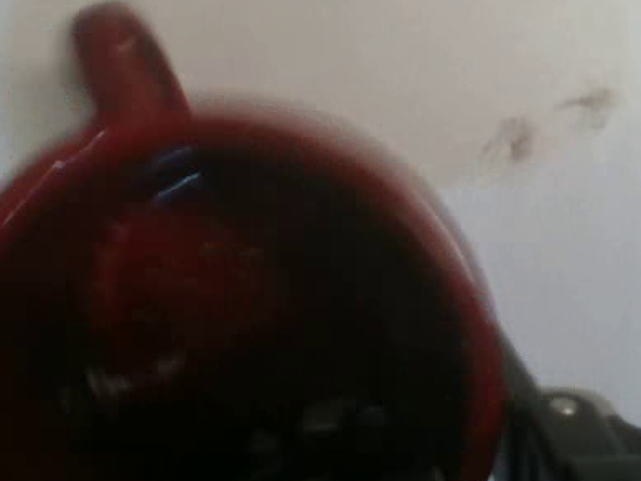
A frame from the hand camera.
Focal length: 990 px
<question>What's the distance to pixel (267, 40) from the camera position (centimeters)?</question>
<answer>25.6 cm</answer>
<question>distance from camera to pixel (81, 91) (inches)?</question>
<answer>10.1 in</answer>
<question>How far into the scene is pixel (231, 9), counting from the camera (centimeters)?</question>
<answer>25.5 cm</answer>
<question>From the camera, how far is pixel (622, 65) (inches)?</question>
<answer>10.1 in</answer>
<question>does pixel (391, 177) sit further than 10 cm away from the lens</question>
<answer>yes</answer>
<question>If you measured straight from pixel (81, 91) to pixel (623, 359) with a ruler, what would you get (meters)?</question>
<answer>0.156 m</answer>
